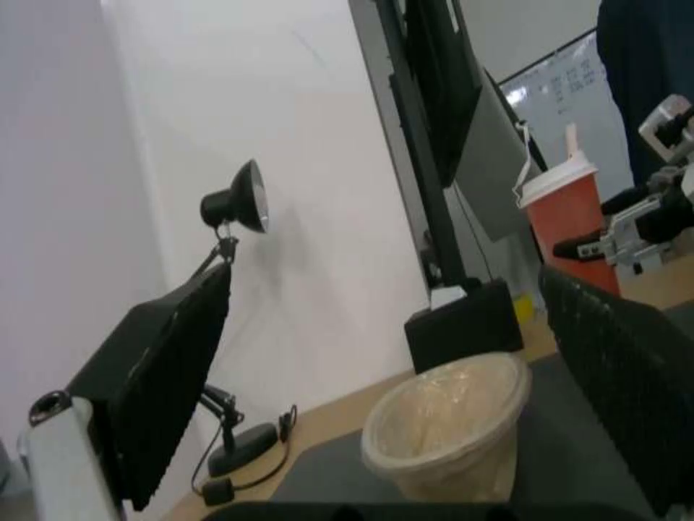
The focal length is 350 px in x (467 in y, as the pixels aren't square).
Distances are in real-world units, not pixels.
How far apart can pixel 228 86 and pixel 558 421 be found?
3.072 feet

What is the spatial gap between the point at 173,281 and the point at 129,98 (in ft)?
1.417

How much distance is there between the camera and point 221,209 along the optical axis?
82.0cm

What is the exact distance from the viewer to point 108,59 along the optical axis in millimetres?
1029

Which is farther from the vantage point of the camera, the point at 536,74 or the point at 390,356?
the point at 536,74

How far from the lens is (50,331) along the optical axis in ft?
2.533

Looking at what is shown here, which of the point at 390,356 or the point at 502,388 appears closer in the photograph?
the point at 502,388

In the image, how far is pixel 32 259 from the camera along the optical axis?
0.770 meters

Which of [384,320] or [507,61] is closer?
[384,320]

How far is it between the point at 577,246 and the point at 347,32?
66.7cm

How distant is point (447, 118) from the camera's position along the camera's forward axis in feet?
2.792

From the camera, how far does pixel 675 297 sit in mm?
530

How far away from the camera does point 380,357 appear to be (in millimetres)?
875

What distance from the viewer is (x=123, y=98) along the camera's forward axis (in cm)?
104.4

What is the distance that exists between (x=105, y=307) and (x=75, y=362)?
0.387 ft

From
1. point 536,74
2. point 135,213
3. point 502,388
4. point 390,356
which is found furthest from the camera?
point 536,74

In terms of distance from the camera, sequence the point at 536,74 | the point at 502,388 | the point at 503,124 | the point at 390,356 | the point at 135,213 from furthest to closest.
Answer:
the point at 536,74 → the point at 503,124 → the point at 135,213 → the point at 390,356 → the point at 502,388

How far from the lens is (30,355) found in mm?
764

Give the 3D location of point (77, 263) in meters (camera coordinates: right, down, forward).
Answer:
(-0.643, -0.005, 0.843)

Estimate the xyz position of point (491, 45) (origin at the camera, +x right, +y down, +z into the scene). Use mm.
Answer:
(1103, -1243, 2635)

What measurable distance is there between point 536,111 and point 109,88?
2.650 meters

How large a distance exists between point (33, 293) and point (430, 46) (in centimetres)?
97.9

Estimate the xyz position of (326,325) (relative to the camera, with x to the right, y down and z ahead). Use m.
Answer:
(-0.048, 0.113, 0.909)
